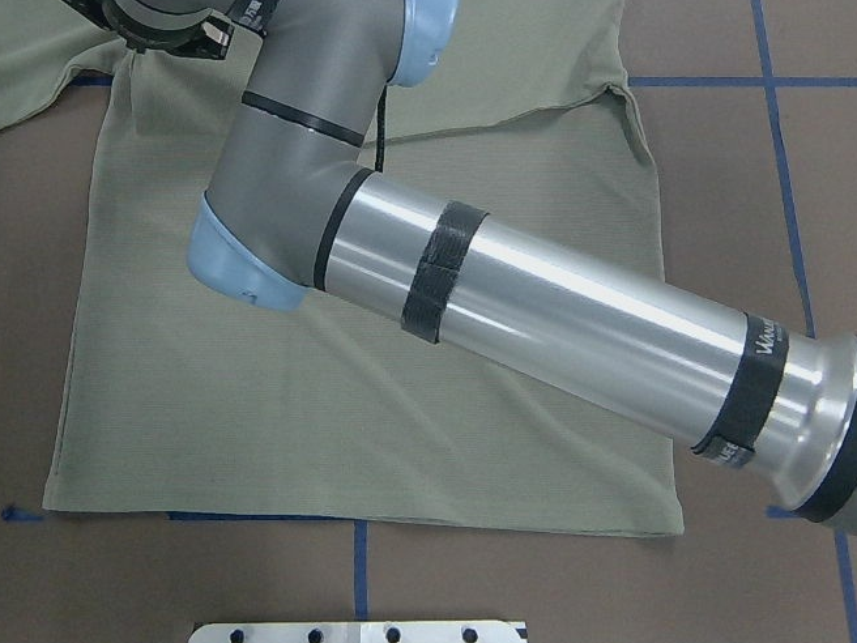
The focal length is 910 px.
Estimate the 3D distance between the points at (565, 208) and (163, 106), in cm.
37.6
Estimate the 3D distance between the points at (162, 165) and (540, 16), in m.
0.402
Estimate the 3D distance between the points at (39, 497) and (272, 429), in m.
0.198
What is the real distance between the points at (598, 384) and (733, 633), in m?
0.404
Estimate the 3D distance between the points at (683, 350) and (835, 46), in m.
0.600
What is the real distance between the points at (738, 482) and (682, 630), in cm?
12.7
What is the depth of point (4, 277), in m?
0.825
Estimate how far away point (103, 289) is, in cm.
81.9
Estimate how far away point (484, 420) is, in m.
0.783
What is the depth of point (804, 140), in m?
0.883
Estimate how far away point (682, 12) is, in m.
0.932
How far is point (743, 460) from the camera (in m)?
0.457
